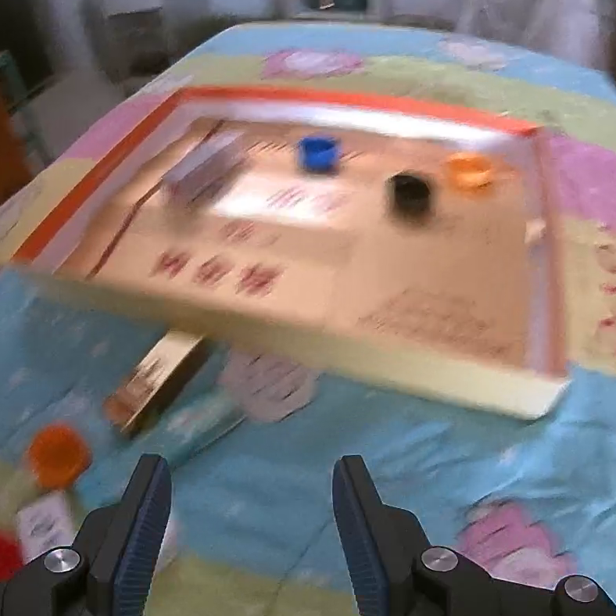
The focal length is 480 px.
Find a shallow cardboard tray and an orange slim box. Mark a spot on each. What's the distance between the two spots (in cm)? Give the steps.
Shallow cardboard tray: pixel (523, 394), depth: about 17.9 cm
Orange slim box: pixel (155, 382), depth: about 21.6 cm
Offset in the image plane: about 15.7 cm
Depth offset = 21.6 - 17.9 = 3.7 cm
Straight-line distance = sqrt(offset in the image plane^2 + depth offset^2) = sqrt(15.7^2 + 3.7^2) = 16.1 cm
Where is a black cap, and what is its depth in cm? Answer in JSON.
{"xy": [410, 196], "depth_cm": 26.6}
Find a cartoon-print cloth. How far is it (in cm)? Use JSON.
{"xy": [460, 456], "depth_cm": 18.7}
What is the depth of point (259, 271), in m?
0.265
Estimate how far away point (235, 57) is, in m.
0.505
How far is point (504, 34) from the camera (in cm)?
100.6
